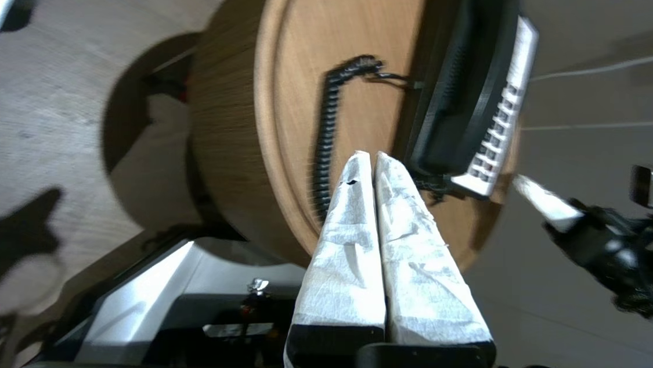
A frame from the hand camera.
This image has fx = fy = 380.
> Compute the depth of the spot at (499, 277) in camera coordinates. Measure in mm. Use a full sentence.
The distance from the camera to the spot at (499, 277) is 1039 mm.
> The spot at (28, 167) — depth, in mm? Use a full sentence.
From the viewpoint of this photo, the spot at (28, 167) is 729 mm away.
> depth of the spot at (168, 107)
Measure in mm. Use a full sentence.
The z-distance from the camera to the spot at (168, 107) is 891 mm.
> Please verify whether the lens is less than 400 mm from the spot at (531, 240). (yes/no)
No
> Guess how far the spot at (428, 113) is from the lens. Measure in mm. Use a full sentence.
The spot at (428, 113) has a depth from the camera of 348 mm.
> How far do you reckon the spot at (499, 277) is from the spot at (428, 113), in mm? Use a full sentence.
In the real scene, the spot at (499, 277) and the spot at (428, 113) are separated by 863 mm, point to point.
